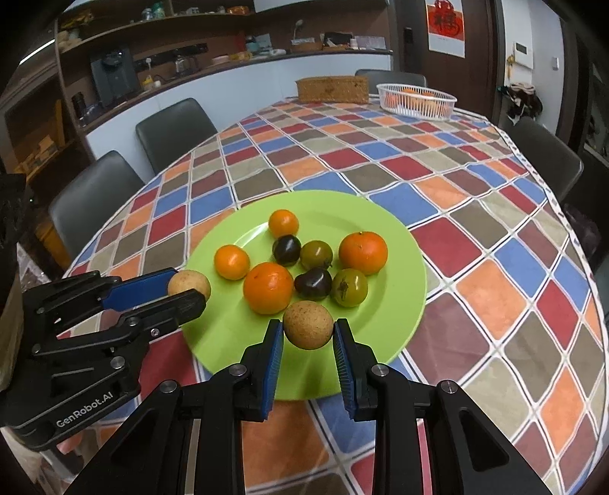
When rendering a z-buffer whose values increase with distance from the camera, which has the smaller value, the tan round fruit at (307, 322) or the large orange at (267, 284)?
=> the tan round fruit
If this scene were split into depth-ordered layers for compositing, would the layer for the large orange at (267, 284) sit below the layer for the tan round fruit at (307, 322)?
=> yes
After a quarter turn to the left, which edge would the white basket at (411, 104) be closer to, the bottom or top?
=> top
